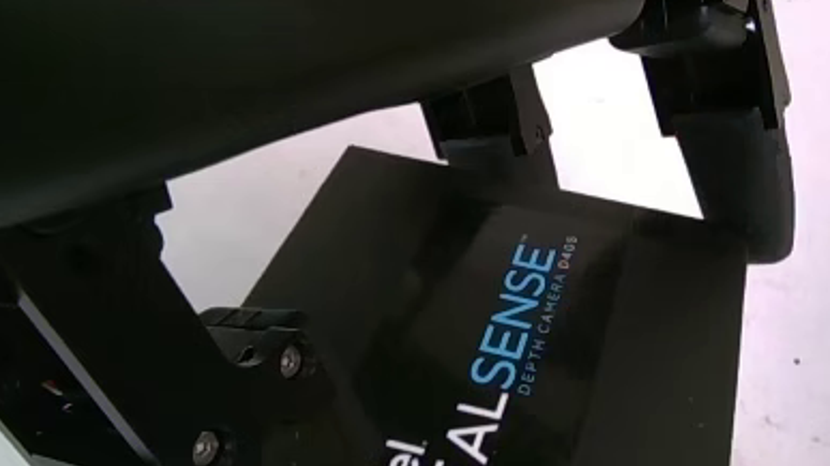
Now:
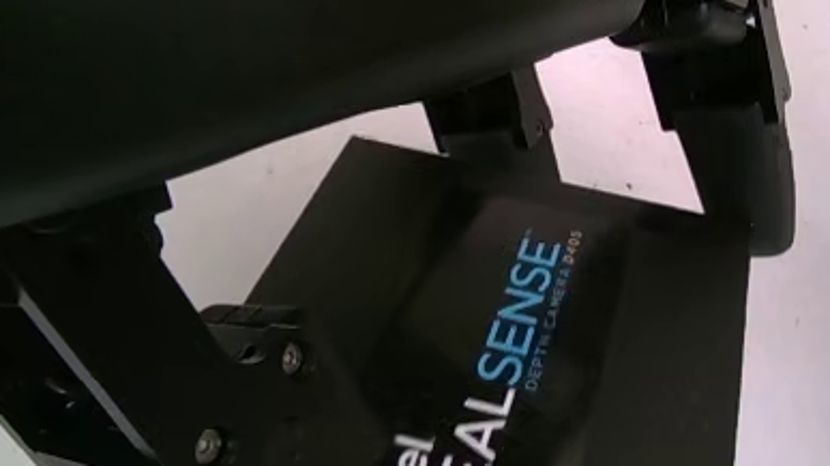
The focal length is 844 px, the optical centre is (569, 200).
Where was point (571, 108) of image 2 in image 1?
hidden
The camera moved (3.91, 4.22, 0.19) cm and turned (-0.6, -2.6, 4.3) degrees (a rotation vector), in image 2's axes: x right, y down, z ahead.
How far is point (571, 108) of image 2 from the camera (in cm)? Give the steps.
In image 1: hidden, so can't triangulate
Estimated depth: about 27.5 cm
